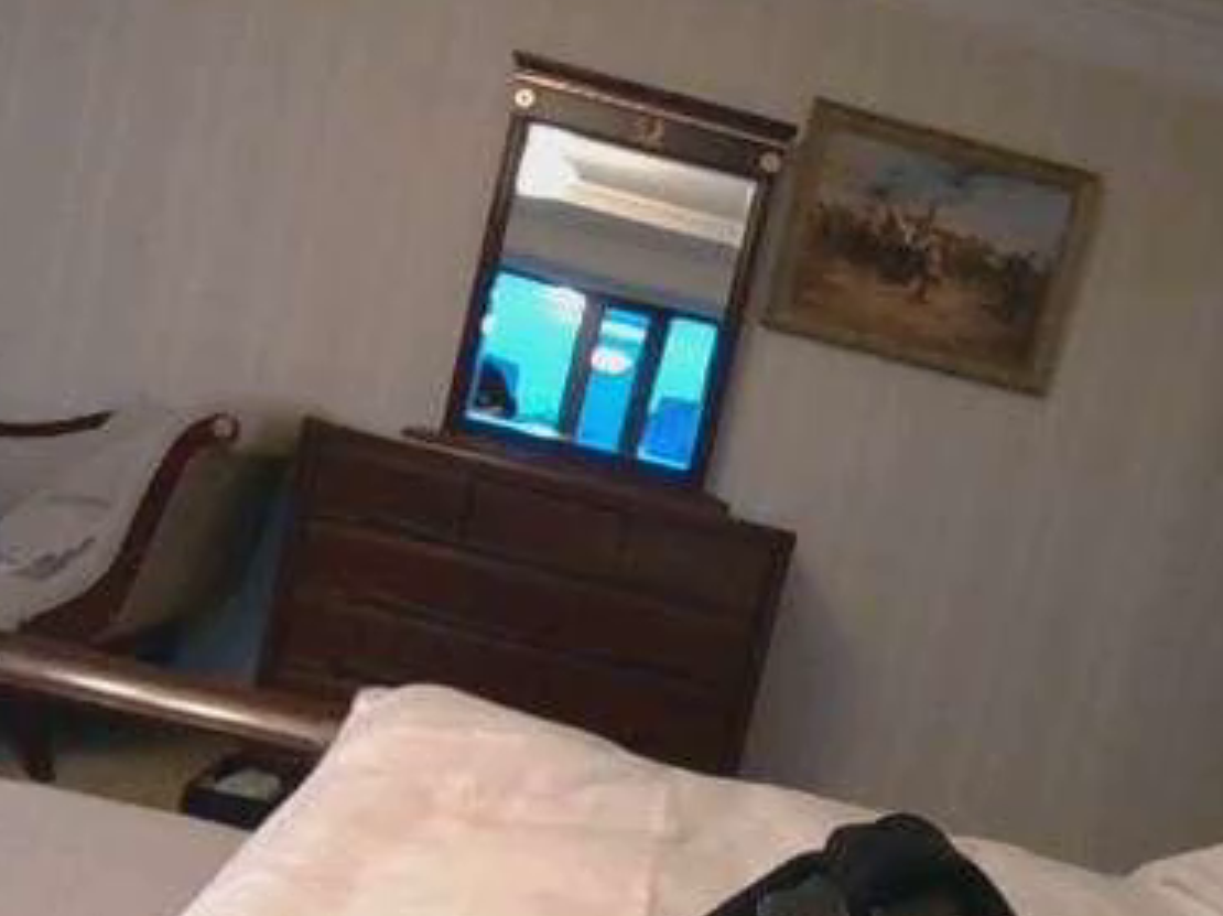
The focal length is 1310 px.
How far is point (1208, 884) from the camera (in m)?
1.607
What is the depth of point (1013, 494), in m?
3.476
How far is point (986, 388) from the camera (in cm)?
343.7
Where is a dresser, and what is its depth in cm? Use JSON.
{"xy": [576, 596], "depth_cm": 293.9}
